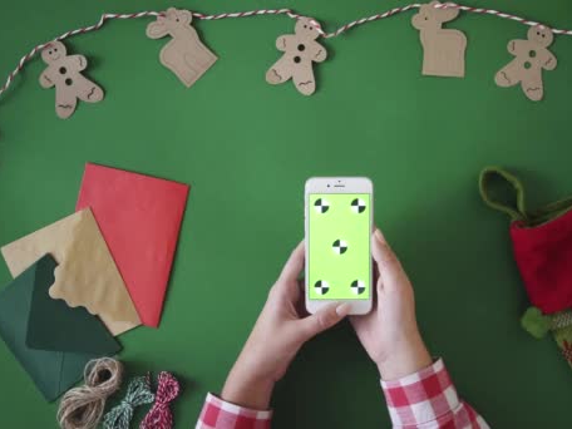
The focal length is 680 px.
Q: Would you mind estimating how wide the dark green envelope located at (47, 330) is? Roughly is fine.
A: 3 inches
Q: For this image, determine the depth of the white smartphone. Roughly is fine.
A: 27 inches
Q: Does a 3.9 inches opening suffice to grasp the white smartphone across its width?
A: yes
Q: The dark green envelope located at (47, 330) — depth? Roughly is fine.
A: 29 inches
